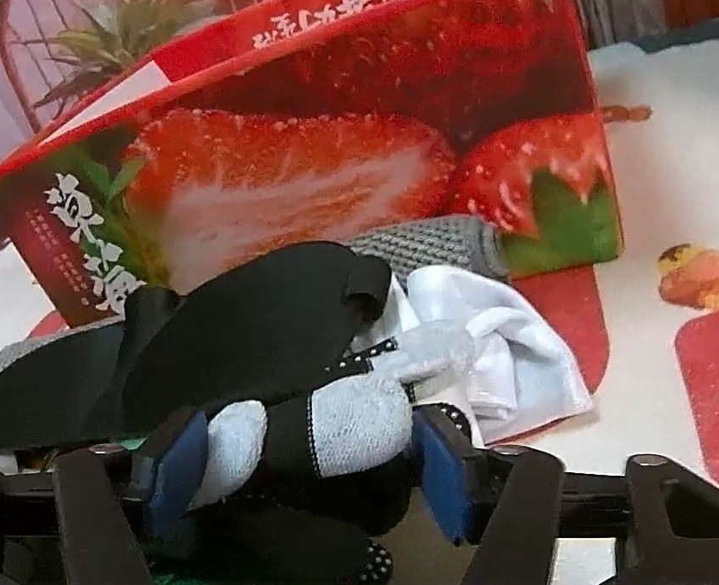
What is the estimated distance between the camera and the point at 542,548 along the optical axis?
69mm

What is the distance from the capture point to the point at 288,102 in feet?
0.810

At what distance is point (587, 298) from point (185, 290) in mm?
196

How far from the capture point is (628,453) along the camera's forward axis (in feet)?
0.611

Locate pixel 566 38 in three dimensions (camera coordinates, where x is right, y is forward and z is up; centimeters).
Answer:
(7.7, 21.2, 9.2)

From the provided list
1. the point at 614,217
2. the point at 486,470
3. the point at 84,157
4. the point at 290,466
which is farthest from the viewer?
the point at 84,157

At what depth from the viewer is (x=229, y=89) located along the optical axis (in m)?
0.247

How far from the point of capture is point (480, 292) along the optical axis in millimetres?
236

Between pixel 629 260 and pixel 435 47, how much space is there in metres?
0.124

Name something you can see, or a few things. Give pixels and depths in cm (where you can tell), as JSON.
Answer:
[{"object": "white cloth", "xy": [510, 347], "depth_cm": 22.5}, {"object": "black eye mask", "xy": [237, 347]}, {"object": "open red strawberry box", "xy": [339, 118], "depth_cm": 24.7}, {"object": "grey knit cloth", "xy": [425, 240], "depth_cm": 25.1}]

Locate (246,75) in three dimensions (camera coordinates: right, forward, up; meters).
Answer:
(-0.044, 0.242, 0.087)

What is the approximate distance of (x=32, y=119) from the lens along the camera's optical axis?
0.802m

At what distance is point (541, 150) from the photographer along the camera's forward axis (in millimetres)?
241

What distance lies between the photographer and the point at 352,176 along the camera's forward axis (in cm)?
26.2

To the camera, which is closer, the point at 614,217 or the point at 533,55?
the point at 533,55

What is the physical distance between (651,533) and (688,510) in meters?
0.013

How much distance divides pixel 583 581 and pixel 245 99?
21.2 cm

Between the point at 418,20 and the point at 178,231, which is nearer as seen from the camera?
the point at 418,20
